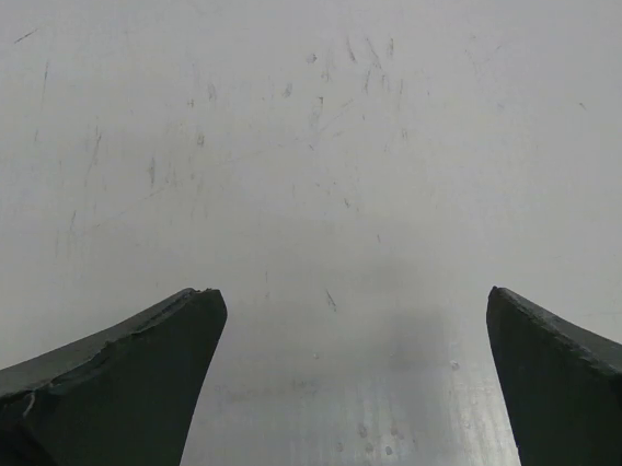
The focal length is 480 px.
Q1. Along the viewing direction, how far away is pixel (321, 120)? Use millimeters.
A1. around 243 millimeters

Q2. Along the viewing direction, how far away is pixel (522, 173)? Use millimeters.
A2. around 224 millimeters

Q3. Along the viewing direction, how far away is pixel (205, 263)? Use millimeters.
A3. around 219 millimeters

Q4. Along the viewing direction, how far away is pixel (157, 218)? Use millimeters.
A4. around 229 millimeters

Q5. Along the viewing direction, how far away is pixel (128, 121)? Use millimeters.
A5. around 251 millimeters

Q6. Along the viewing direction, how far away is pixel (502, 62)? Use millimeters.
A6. around 249 millimeters

